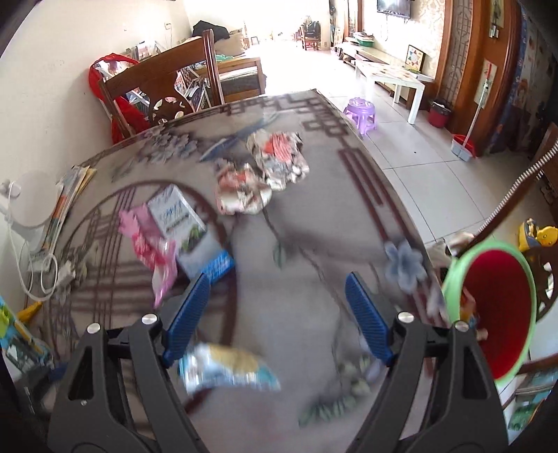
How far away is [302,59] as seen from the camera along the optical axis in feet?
9.81

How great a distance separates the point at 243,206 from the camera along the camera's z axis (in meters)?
0.26

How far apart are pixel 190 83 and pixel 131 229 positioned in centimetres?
161.7

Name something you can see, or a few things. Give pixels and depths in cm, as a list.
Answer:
- paper balls (279, 160): 26.2 cm
- pink wrapper (153, 251): 24.0 cm
- blue wrapper (227, 371): 14.6 cm
- box (181, 223): 24.1 cm

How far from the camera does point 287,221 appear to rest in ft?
0.89

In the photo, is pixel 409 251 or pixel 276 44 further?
pixel 276 44

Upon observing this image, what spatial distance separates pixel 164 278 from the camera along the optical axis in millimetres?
201

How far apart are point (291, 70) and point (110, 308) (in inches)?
131.13

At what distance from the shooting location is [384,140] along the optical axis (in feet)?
4.89

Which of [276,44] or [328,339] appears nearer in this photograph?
[328,339]

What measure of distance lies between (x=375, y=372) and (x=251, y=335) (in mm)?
135

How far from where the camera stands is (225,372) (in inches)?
5.73

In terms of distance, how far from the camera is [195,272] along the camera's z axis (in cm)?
20.2

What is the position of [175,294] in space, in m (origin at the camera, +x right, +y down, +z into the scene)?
(-0.123, 0.093, 0.229)

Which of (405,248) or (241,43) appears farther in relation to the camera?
(241,43)

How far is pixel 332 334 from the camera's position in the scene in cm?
18.8

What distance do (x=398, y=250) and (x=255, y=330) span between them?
0.19 meters

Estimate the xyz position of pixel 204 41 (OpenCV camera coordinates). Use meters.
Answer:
(-0.218, -0.528, 0.452)
